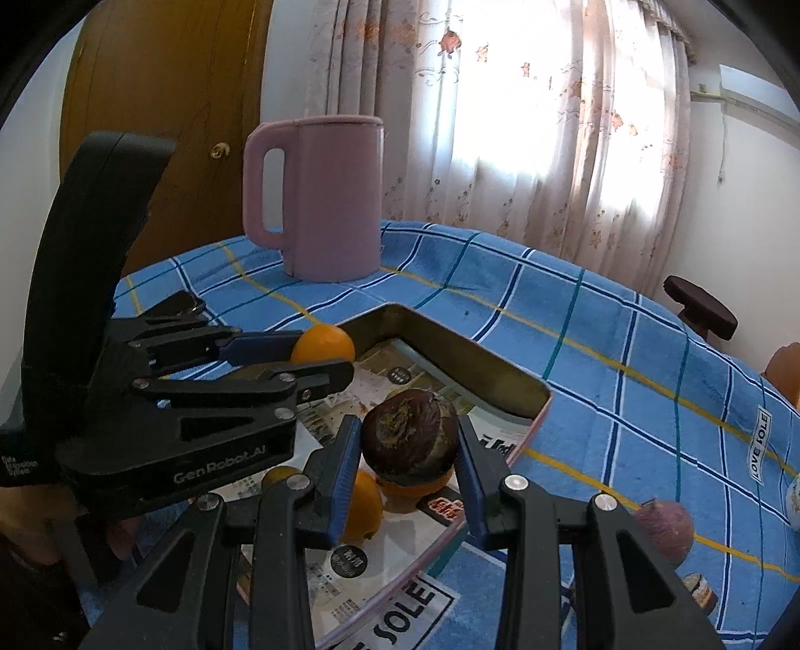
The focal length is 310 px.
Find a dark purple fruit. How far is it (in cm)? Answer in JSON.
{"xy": [409, 443], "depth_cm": 10.1}
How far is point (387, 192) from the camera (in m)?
0.93
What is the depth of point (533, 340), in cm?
29.7
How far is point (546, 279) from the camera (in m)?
0.33
